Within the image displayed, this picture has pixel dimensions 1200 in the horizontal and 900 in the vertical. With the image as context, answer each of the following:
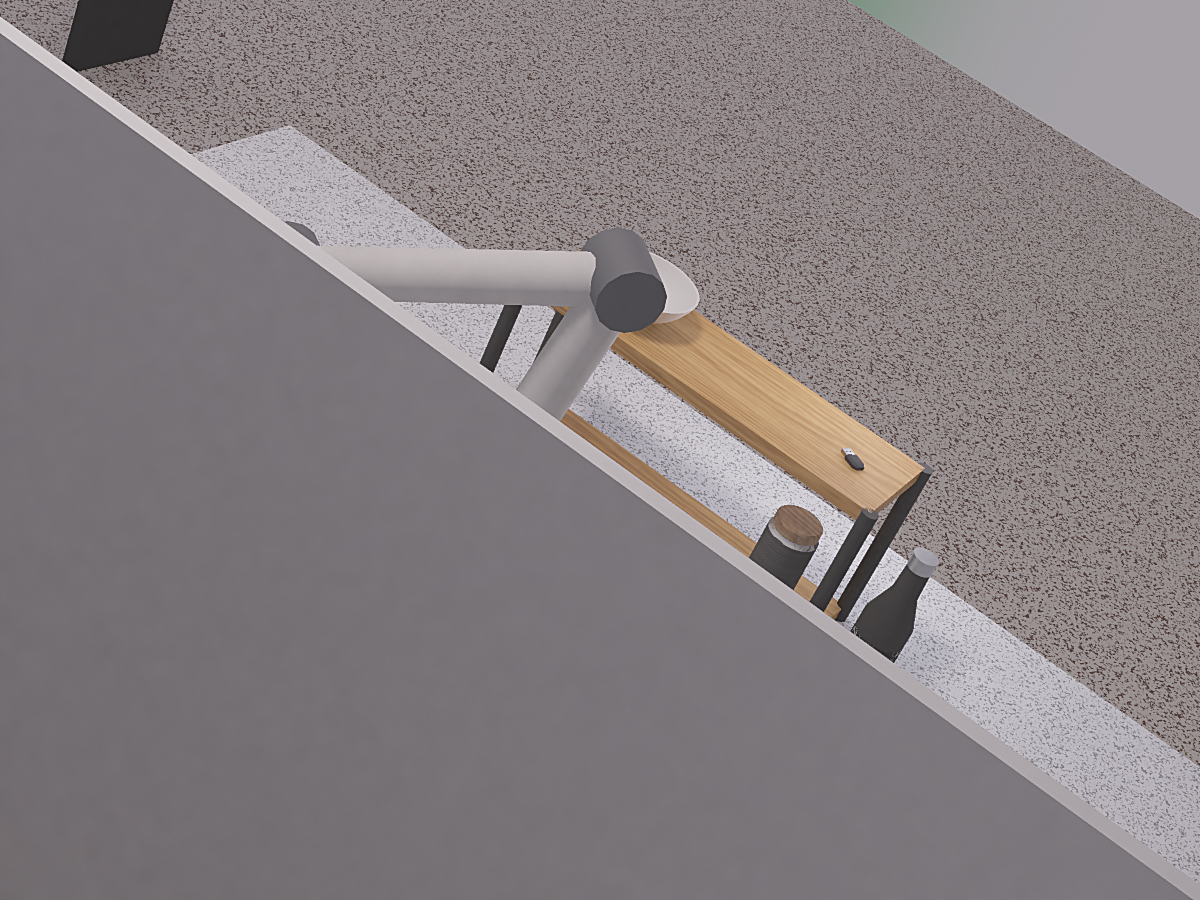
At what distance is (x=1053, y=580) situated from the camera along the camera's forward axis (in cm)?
443.6

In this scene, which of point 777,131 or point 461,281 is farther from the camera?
point 777,131

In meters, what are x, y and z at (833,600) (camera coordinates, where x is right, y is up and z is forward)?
(0.282, -0.182, 2.592)

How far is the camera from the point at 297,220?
2.860 meters

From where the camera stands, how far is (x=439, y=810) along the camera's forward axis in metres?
1.803

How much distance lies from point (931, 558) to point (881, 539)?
0.638 feet

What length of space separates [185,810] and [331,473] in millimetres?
415

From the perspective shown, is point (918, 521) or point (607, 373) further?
point (918, 521)

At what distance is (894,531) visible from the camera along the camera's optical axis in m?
2.518

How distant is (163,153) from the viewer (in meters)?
1.735

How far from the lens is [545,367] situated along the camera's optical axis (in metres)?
2.345

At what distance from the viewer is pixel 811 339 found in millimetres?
4878

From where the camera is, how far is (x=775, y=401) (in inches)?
97.22

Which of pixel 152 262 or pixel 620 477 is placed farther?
pixel 152 262

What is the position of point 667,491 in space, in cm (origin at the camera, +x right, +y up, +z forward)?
(8.3, -5.1, 264.4)

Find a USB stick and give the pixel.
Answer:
(852,459)

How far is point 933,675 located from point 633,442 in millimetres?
482

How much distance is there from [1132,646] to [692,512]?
1997 millimetres
